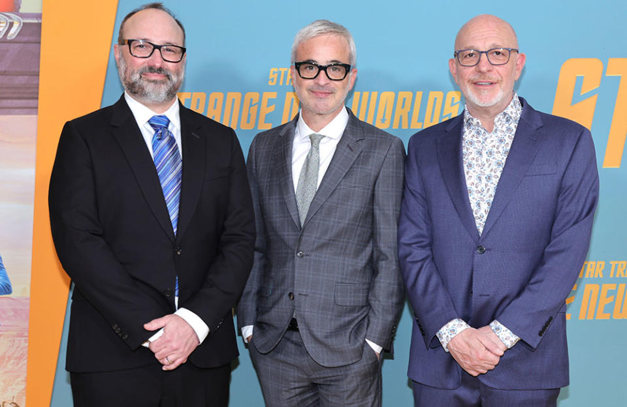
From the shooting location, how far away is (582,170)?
89.2 inches

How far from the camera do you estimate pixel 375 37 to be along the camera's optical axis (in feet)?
11.0

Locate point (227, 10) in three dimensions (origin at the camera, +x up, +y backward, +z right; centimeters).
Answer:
(103, -335, -46)

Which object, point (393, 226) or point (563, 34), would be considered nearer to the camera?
point (393, 226)

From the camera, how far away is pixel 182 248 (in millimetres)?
2303

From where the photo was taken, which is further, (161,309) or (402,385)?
(402,385)

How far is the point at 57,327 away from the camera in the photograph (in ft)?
11.2

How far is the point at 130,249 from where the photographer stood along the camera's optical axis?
2.26 meters

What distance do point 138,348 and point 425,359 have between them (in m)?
1.07

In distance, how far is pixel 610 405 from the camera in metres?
3.41

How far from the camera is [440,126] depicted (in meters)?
2.58

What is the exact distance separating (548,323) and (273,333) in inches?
40.7

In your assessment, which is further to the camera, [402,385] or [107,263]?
[402,385]

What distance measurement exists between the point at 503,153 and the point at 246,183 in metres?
1.01

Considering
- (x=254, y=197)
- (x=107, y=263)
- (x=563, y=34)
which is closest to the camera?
(x=107, y=263)

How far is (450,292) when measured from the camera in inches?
93.0

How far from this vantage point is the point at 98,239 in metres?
2.20

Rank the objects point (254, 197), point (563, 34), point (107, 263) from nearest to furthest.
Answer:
1. point (107, 263)
2. point (254, 197)
3. point (563, 34)

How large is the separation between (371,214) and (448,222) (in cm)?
32

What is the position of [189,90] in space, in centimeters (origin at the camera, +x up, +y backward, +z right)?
(62, -342, -68)

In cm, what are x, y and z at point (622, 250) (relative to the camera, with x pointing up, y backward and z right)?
(-25, -338, 167)

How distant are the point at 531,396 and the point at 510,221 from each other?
2.10 ft

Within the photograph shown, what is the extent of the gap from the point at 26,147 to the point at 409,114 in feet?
6.85
